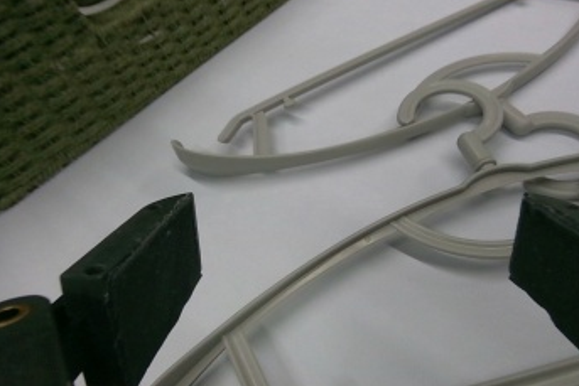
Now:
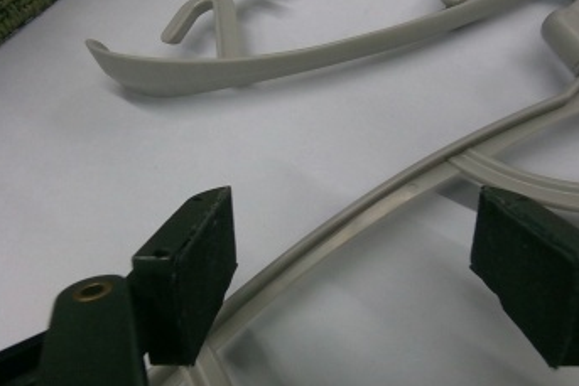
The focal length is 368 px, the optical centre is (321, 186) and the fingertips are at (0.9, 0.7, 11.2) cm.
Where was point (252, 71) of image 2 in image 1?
[274, 164]
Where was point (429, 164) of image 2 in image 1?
[378, 225]
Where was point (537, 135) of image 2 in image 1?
[452, 209]
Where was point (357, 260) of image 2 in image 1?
[334, 285]
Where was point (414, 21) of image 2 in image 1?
[379, 135]
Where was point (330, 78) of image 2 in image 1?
[325, 168]
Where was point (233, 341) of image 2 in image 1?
[253, 332]
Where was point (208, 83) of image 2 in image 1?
[246, 170]
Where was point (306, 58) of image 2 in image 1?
[310, 155]
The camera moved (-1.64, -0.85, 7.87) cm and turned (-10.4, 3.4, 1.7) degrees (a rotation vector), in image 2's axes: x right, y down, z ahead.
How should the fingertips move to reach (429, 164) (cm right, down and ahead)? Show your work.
Same point in image 1: (378, 225)
Lens distortion: small
Without the rotation = (378, 225) rotated by (10.4, -3.4, -1.7) degrees = (356, 157)
Parallax in x = 356 - 429 = -73 px
Pixels from centre = 356 - 321 = 35 px
Depth = (focal length * move right - pixels from centre * move ahead) / parallax = (368 * (-1.64) - 35 * 7.87) / (-73) = (-603.52 - 275.45) / (-73) = -878.97 / (-73) = 12.0 cm
Right of the camera = (x - centre x) * depth / focal length = (429 - 321) * 12.0 / 368 = 3.5 cm
Down from the camera = (y - centre y) * depth / focal length = (164 - 186) * 12.0 / 368 = -0.7 cm
Offset = (right, down, depth) - fingertips = (3.5, -0.7, 12.0) - (0.9, 0.7, 11.2) = (2.6, -1.4, 0.8) cm
Would the fingertips close on that exact spot? maybe
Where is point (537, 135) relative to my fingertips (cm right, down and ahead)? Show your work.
Same point in image 1: (452, 209)
Lens distortion: small
Without the rotation = (452, 209) rotated by (10.4, -3.4, -1.7) degrees = (428, 139)
Parallax in x = 428 - 537 = -109 px
Pixels from centre = 428 - 321 = 107 px
Depth = (focal length * move right - pixels from centre * move ahead) / parallax = (368 * (-1.64) - 107 * 7.87) / (-109) = (-603.52 - 842.09) / (-109) = -1445.61 / (-109) = 13.3 cm
Right of the camera = (x - centre x) * depth / focal length = (537 - 321) * 13.3 / 368 = 7.8 cm
Down from the camera = (y - centre y) * depth / focal length = (135 - 186) * 13.3 / 368 = -1.8 cm
Offset = (right, down, depth) - fingertips = (7.8, -1.8, 13.3) - (0.9, 0.7, 11.2) = (6.9, -2.5, 2.1) cm
Would the fingertips close on that exact spot? no
